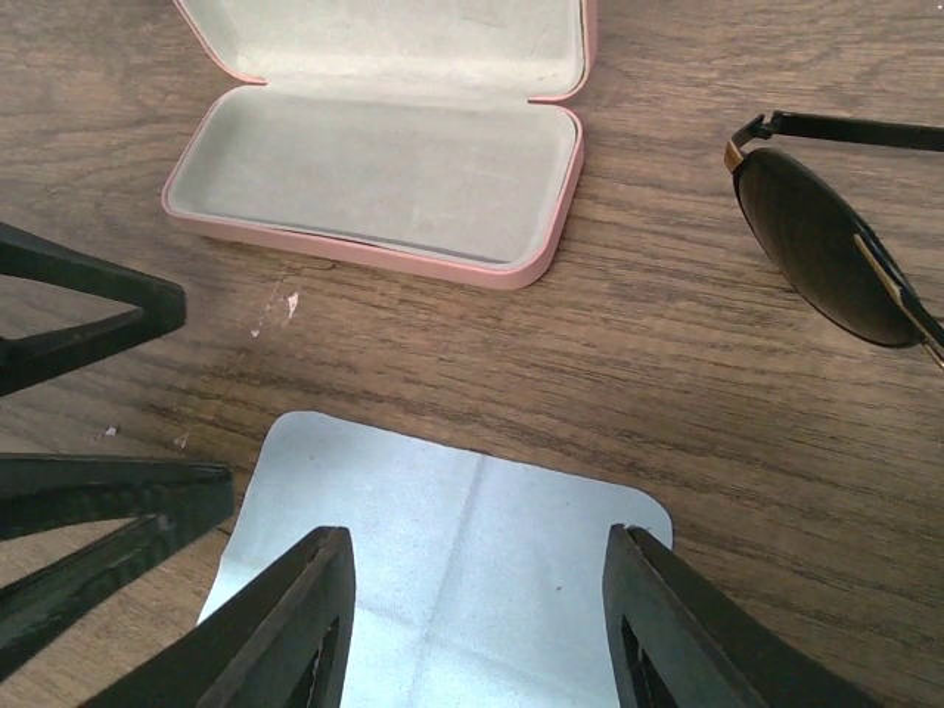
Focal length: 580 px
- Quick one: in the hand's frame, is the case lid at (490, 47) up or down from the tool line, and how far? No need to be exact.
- up 8 cm
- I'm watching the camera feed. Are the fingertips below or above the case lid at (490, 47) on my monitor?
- below
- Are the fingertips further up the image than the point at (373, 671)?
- yes
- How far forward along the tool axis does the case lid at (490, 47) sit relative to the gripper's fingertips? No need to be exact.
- 16 cm
